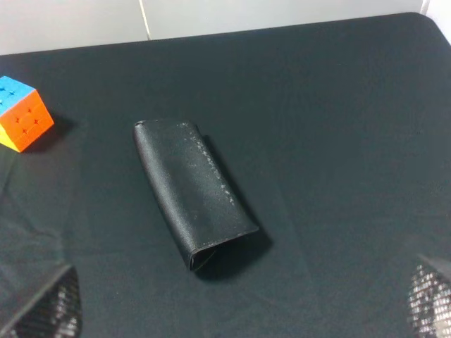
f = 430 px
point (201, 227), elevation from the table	24 mm
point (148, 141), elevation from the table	35 mm
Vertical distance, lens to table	346 mm
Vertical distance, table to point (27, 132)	17 mm
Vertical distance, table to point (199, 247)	27 mm
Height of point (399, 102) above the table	0 mm
